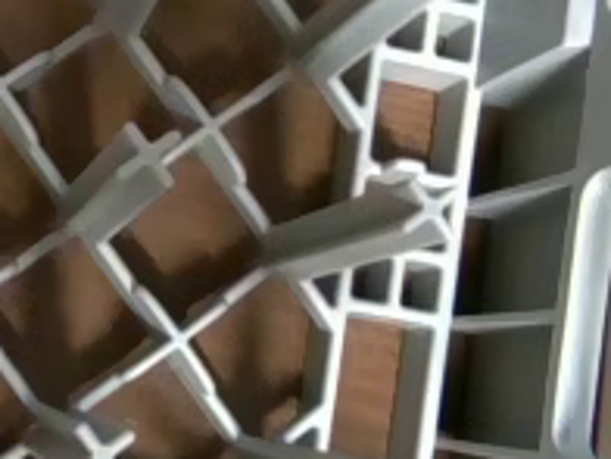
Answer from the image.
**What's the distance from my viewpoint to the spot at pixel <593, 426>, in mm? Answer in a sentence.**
Looking through the camera, the spot at pixel <593, 426> is about 234 millimeters away.

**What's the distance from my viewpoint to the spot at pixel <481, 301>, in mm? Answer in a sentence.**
Looking through the camera, the spot at pixel <481, 301> is about 287 millimeters away.

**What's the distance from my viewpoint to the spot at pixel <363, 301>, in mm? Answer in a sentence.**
Looking through the camera, the spot at pixel <363, 301> is about 279 millimeters away.

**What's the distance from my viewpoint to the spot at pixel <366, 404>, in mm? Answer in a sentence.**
Looking through the camera, the spot at pixel <366, 404> is about 281 millimeters away.

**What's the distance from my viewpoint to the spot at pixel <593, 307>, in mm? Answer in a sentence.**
Looking through the camera, the spot at pixel <593, 307> is about 241 millimeters away.

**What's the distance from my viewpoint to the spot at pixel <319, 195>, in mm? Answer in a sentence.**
Looking through the camera, the spot at pixel <319, 195> is about 286 millimeters away.

